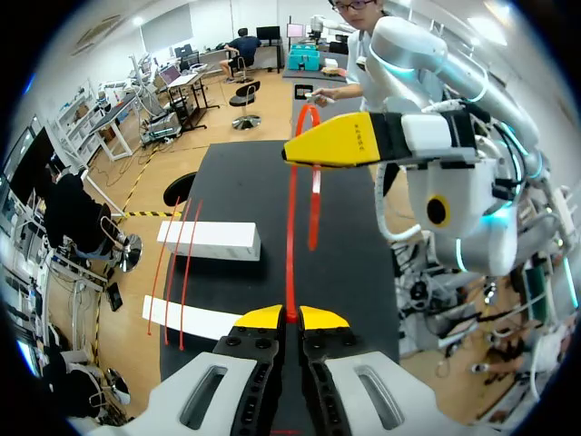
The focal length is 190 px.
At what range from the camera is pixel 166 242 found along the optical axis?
16.85 inches

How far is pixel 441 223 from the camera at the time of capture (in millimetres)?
130

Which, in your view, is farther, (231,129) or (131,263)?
(231,129)

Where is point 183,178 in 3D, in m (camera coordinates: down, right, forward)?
(-0.228, -0.548, 0.817)

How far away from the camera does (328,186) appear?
0.659 meters

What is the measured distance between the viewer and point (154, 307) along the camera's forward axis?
339 mm

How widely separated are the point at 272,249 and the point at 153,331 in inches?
52.47

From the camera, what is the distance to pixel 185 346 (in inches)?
15.29

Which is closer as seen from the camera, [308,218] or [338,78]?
[308,218]

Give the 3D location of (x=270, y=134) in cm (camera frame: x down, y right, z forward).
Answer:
(-102.1, -27.3, 201.2)

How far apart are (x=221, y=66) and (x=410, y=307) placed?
15.138 feet

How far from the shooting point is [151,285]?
1.177 metres

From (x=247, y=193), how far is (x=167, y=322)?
0.473 meters

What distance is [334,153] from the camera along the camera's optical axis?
0.302 feet

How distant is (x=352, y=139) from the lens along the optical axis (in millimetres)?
88

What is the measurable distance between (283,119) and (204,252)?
2207mm

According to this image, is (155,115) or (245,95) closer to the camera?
(245,95)
